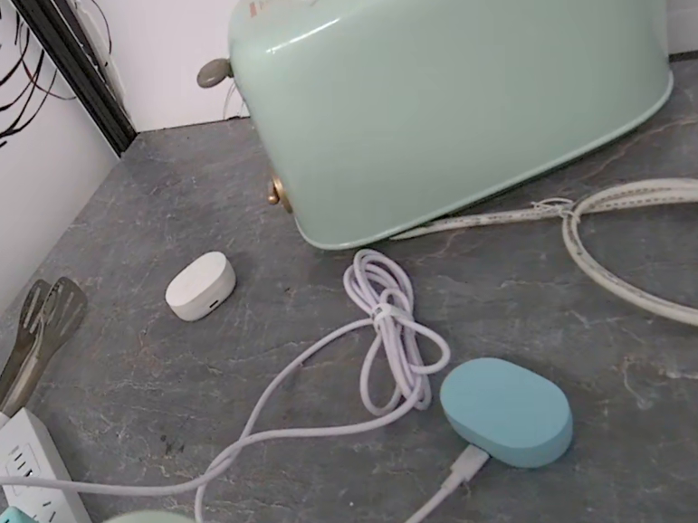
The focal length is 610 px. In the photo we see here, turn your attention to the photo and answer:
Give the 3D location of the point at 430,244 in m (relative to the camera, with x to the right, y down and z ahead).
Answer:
(0.050, -0.008, 0.467)

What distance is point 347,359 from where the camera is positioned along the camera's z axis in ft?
1.408

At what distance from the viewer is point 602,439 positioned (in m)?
0.350

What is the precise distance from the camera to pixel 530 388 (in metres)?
0.347

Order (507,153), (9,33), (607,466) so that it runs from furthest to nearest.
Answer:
(9,33) > (507,153) > (607,466)

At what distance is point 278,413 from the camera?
16.58 inches

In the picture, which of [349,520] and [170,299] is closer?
[349,520]

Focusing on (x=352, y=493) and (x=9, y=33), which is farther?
(x=9, y=33)

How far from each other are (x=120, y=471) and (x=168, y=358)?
122 mm

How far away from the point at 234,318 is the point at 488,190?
0.202 metres

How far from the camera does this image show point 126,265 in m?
0.601

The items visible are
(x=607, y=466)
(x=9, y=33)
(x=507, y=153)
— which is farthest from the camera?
(x=9, y=33)

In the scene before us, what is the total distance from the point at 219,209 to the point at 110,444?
0.292m

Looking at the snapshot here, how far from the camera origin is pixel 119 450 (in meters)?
0.397

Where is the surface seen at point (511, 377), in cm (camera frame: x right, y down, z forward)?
(7.8, 5.8, 35.4)

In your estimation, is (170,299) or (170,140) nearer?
(170,299)

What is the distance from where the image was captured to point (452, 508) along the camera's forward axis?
0.338 m

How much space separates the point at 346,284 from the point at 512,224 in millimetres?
109

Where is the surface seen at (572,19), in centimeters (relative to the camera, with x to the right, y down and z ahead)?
(11.0, -11.8, 40.4)

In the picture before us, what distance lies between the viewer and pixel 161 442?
410 mm

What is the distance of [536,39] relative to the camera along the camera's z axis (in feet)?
1.326

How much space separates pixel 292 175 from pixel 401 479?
20.0 cm

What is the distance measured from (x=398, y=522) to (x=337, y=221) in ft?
0.648
